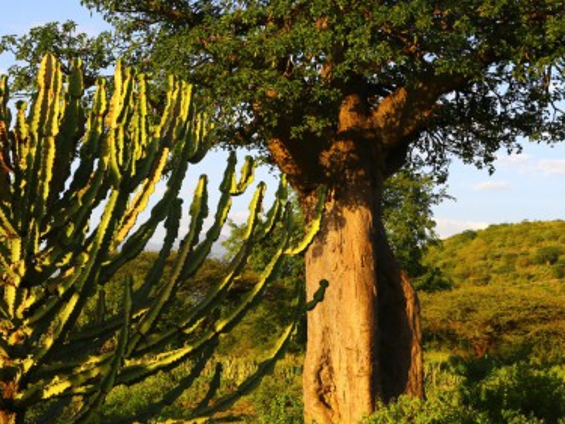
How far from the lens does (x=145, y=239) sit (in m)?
6.21

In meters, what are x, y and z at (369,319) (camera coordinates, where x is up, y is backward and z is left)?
(-1.56, -13.38, -1.27)

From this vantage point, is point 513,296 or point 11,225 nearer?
point 11,225

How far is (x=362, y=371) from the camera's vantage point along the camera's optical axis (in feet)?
43.7

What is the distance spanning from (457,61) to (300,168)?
299 centimetres

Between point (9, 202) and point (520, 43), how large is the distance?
8.68m

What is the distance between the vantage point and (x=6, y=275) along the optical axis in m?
6.10

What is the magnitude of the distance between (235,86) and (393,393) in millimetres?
5367

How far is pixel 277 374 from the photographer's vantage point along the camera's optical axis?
2172 cm

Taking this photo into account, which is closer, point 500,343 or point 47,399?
point 47,399

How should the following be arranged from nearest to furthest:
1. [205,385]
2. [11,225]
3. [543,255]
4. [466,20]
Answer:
[11,225] → [466,20] → [205,385] → [543,255]

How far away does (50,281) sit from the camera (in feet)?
20.8

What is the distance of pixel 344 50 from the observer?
12.9m

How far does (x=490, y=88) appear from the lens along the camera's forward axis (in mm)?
13881

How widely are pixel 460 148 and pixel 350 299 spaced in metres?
4.05

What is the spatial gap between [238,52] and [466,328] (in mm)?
18668

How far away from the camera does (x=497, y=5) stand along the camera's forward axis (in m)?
12.1

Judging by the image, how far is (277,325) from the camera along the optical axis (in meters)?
27.1

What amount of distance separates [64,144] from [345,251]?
7.90 meters

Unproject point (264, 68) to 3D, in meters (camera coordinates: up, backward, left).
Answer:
(1.97, -12.62, 0.25)

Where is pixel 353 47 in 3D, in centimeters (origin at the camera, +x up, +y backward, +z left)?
(214, -1194, -92)

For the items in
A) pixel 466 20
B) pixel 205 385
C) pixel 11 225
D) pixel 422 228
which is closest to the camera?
pixel 11 225

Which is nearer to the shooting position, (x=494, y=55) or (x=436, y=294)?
(x=494, y=55)
